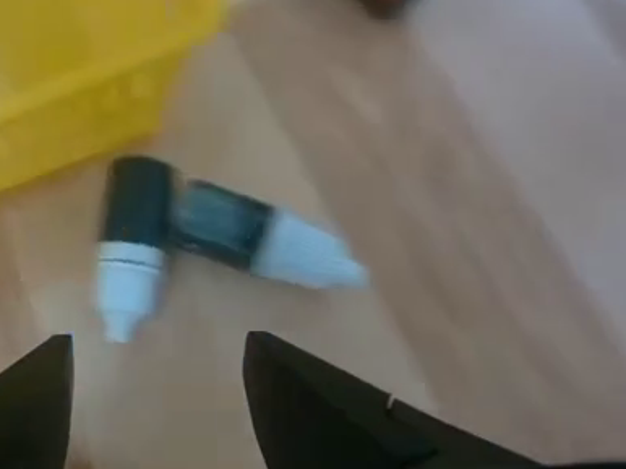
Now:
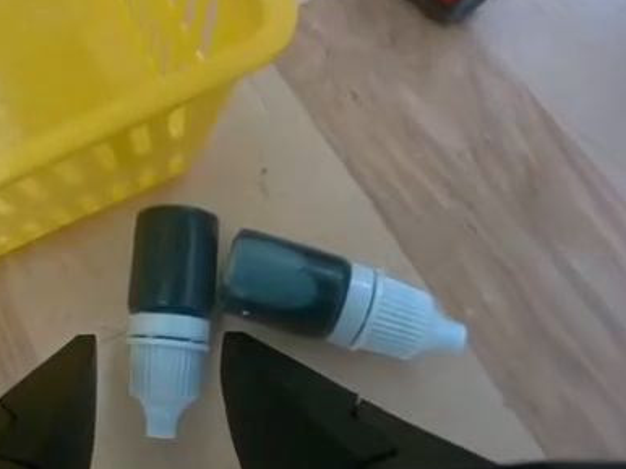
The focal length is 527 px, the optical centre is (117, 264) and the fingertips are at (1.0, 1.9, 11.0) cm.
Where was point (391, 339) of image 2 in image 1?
[303, 273]
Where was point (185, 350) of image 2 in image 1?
[142, 272]
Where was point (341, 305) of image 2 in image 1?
[264, 244]
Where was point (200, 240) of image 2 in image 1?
[158, 186]
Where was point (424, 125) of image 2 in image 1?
[355, 103]
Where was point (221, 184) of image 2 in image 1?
[185, 141]
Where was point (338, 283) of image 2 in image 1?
[262, 225]
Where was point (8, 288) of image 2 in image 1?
[4, 219]
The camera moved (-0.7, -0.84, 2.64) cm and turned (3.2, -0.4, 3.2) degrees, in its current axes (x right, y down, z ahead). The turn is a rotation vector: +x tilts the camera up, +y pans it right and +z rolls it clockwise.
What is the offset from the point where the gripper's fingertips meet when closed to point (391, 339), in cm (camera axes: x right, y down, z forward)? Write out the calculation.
In image 1: (303, 273)
Lens distortion: small
Corrected for the turn = (303, 273) rotated by (-3.2, 0.4, -3.2) degrees = (309, 292)
Disparity in x = 309 - 391 = -82 px
Pixels from centre = 309 - 117 = 192 px
Depth = (focal length * move right - pixels from centre * move ahead) / disparity = (527 * (-0.7) - 192 * 2.64) / (-82) = (-368.9 - 506.88) / (-82) = -875.78 / (-82) = 10.7 cm
Right of the camera = (x - centre x) * depth / focal length = (391 - 117) * 10.7 / 527 = 5.6 cm
Down from the camera = (y - centre y) * depth / focal length = (339 - 264) * 10.7 / 527 = 1.5 cm
Offset = (right, down, depth) - fingertips = (5.6, 1.5, 10.7) - (1.0, 1.9, 11.0) = (4.6, -0.4, -0.3) cm
If I closed now, would that point be between the fingertips? maybe
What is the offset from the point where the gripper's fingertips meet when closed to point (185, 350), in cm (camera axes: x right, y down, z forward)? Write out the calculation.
In image 1: (142, 272)
Lens distortion: small
Corrected for the turn = (142, 272) rotated by (-3.2, 0.4, -3.2) degrees = (147, 300)
Disparity in y = 300 - 350 = -50 px
Pixels from centre = 300 - 264 = 36 px
Depth = (focal length * move down - pixels from centre * move ahead) / disparity = (527 * (-0.84) - 36 * 2.64) / (-50) = (-442.68 - 95.04) / (-50) = -537.72 / (-50) = 10.8 cm
Right of the camera = (x - centre x) * depth / focal length = (185 - 117) * 10.8 / 527 = 1.4 cm
Down from the camera = (y - centre y) * depth / focal length = (350 - 264) * 10.8 / 527 = 1.8 cm
Offset = (right, down, depth) - fingertips = (1.4, 1.8, 10.8) - (1.0, 1.9, 11.0) = (0.4, -0.1, -0.2) cm
If I closed now, would that point be between the fingertips? yes
